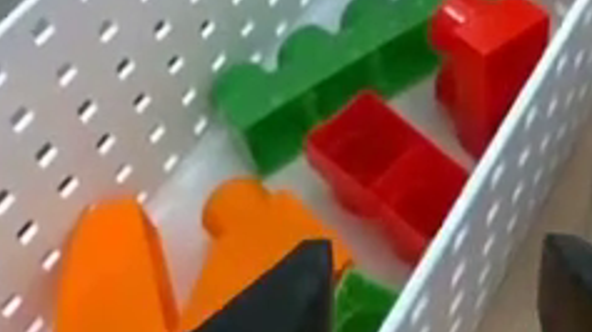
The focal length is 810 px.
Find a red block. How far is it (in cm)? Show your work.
Position in the image: (393, 178)
Edges: (350, 212), (420, 134)
Apparent size = √((420 - 350)² + (212 - 134)²) = 105 px
True size ≈ 3.8 cm
Depth = focal length × true size / apparent size = 810 × 3.8 / 105 = 29.3 cm
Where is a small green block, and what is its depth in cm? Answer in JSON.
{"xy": [375, 56], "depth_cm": 32.3}
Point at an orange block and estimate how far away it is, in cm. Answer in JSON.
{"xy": [258, 220], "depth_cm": 28.0}
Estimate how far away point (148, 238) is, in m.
0.282
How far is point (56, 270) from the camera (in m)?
0.287
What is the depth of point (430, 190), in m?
0.281
